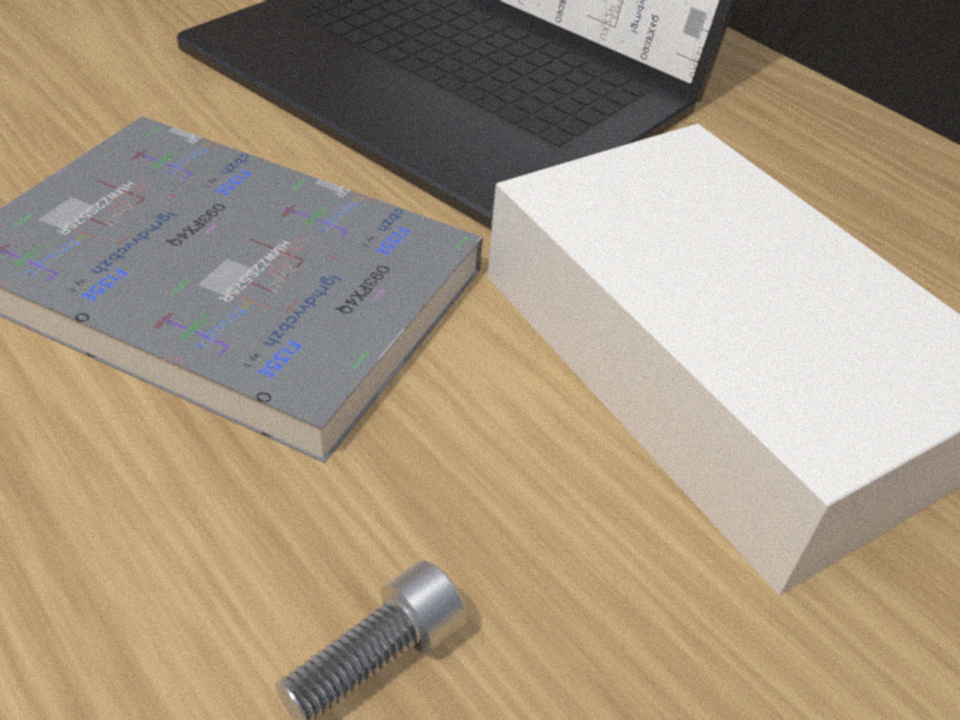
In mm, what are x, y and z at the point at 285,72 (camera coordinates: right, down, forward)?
(-137, -202, 659)

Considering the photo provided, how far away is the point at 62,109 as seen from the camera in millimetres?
628

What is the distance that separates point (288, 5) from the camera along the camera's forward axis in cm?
73.4

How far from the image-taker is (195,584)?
382 millimetres

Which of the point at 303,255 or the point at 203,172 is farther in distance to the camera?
the point at 203,172

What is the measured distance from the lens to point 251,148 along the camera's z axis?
610 millimetres

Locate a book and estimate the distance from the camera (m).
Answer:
(230, 280), 0.479 m

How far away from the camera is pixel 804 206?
490mm

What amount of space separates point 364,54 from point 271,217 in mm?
223

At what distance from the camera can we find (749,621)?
387 millimetres

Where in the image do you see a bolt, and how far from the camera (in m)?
(396, 626), 0.348 m

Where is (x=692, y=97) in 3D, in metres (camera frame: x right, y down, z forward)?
(0.153, -0.188, 0.672)

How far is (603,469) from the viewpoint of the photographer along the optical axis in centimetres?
43.9

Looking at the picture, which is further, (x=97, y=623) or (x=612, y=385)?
(x=612, y=385)

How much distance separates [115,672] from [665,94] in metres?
0.520

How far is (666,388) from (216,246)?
0.815ft

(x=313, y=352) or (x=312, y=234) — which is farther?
(x=312, y=234)

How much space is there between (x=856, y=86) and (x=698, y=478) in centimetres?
193.4

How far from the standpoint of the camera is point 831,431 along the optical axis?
0.377 m
